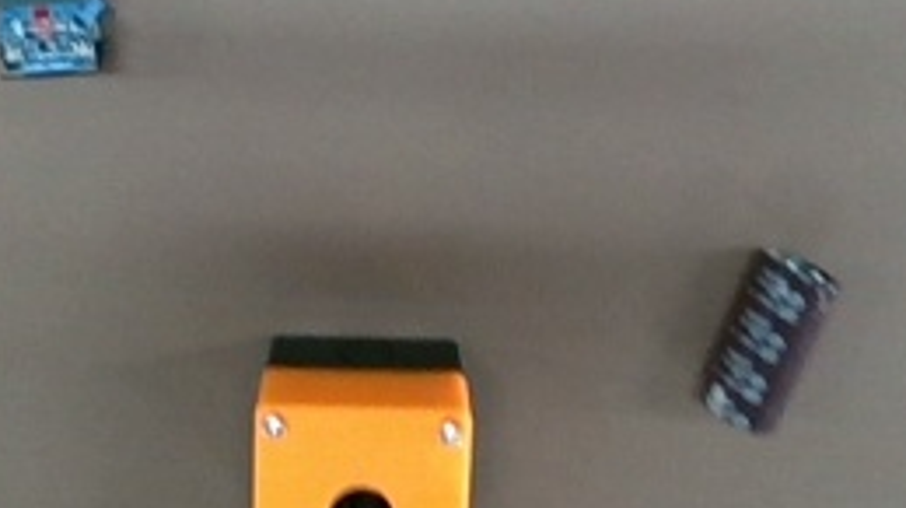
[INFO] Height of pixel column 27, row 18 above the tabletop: 28 mm
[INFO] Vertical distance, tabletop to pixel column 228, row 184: 0 mm
